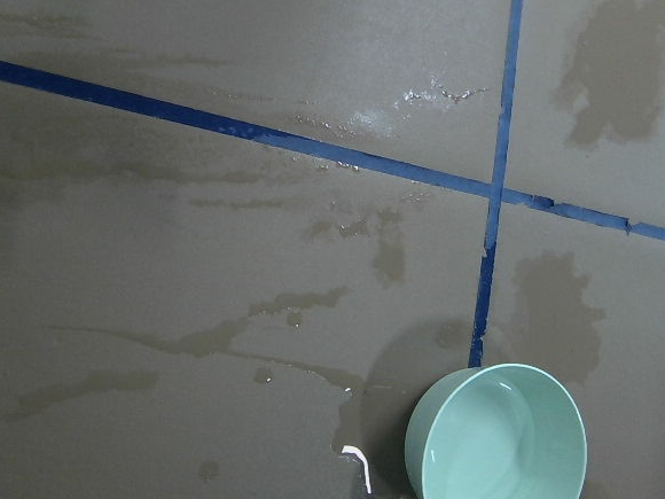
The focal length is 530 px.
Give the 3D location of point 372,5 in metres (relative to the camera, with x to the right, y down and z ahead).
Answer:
(0.026, -0.159, 0.346)

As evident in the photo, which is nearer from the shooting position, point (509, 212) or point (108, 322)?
point (108, 322)

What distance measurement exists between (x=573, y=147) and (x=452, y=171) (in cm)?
10.9

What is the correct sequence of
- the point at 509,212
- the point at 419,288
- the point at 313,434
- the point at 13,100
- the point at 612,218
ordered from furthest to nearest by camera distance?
the point at 612,218 > the point at 509,212 > the point at 419,288 > the point at 313,434 > the point at 13,100

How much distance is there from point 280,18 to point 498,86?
16.1cm

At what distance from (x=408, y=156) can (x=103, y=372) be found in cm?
22.4

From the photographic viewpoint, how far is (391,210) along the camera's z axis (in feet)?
1.137

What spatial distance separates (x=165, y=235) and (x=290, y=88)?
4.57 inches

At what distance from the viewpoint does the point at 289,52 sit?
326 millimetres

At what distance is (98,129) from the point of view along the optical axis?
288 mm

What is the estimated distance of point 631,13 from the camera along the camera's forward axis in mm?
423

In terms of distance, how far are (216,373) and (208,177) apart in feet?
0.369

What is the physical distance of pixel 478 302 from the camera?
36.7cm

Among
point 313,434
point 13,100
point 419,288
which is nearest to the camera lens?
point 13,100

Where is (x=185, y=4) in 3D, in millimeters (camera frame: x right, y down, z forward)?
(-84, -141, 306)

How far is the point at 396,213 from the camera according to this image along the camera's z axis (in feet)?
1.140

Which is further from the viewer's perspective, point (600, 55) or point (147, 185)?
point (600, 55)

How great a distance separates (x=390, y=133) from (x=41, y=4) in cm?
20.9

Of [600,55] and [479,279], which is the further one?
[600,55]

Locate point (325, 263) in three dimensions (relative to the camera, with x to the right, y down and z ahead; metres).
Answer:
(-0.005, 0.008, 0.330)

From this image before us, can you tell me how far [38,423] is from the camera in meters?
0.276

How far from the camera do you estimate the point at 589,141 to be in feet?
1.325

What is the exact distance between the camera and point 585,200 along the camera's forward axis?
401 millimetres
